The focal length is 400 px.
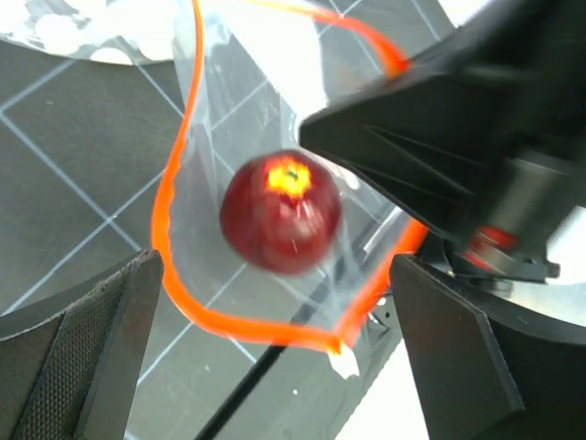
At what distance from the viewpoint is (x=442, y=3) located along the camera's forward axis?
48.5 cm

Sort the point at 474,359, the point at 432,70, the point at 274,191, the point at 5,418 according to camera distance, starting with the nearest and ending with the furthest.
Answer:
the point at 5,418 < the point at 474,359 < the point at 432,70 < the point at 274,191

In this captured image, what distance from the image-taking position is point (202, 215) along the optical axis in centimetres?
34.3

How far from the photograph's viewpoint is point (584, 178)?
0.323 feet

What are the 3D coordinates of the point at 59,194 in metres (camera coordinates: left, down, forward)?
(0.177, -0.019, 0.293)

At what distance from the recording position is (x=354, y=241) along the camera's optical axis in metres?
0.415

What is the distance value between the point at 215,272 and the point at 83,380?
25.7cm

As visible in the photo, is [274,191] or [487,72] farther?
[274,191]

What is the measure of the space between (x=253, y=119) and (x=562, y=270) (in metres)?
0.281

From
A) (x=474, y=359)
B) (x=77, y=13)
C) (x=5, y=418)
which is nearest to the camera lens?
(x=5, y=418)

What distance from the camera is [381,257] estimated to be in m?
0.409

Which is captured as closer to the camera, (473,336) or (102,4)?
(473,336)

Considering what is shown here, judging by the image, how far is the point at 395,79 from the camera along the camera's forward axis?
0.139m

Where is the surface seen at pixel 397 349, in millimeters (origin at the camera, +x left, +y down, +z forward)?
(-114, 141, 434)

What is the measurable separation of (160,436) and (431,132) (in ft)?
1.052

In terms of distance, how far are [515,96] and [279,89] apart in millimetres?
299

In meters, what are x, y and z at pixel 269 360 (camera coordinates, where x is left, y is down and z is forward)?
(0.022, 0.130, 0.369)

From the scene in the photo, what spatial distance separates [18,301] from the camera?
28.0cm

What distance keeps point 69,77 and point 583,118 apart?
328mm

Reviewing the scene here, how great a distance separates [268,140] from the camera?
0.372 metres

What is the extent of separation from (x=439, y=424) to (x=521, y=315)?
42 mm

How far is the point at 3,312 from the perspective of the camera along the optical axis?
0.905 ft
